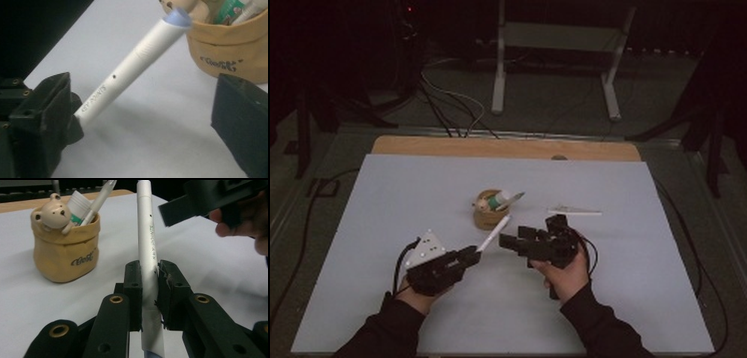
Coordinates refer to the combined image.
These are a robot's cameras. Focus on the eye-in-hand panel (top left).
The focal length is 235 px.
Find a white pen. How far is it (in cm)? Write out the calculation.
Pixel: (134, 63)
Edge pixels: (124, 59), (139, 74)
Size in pixels = sqrt((139 - 124)^2 + (74 - 59)^2) = 21 px
Physical size: about 1.1 cm
Distance from the camera = focal length * physical size / size in pixels = 235 * 1.1 / 21 = 12.3 cm
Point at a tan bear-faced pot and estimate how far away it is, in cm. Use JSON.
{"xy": [240, 49], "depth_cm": 17.2}
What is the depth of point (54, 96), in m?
0.082
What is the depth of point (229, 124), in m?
0.088
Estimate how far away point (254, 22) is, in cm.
15.1
